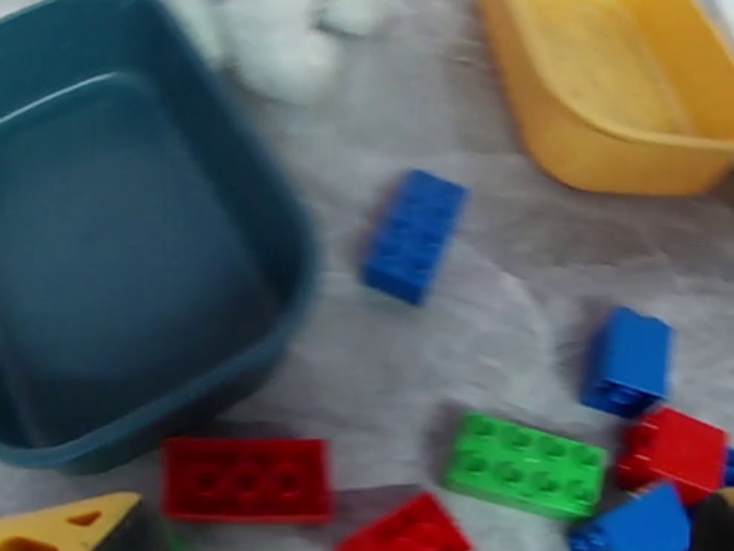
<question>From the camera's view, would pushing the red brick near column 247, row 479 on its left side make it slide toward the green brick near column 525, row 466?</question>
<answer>Yes.</answer>
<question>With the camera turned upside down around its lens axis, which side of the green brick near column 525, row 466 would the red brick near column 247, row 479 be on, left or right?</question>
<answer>Right.</answer>
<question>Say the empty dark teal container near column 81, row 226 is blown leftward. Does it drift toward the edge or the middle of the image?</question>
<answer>The edge.</answer>
